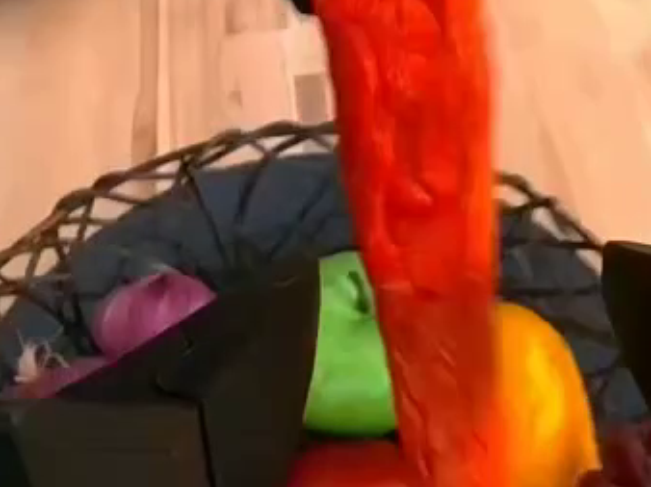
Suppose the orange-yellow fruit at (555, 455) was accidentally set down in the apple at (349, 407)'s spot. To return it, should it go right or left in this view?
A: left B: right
B
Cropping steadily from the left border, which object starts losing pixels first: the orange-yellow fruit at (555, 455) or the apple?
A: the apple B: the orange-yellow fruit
A
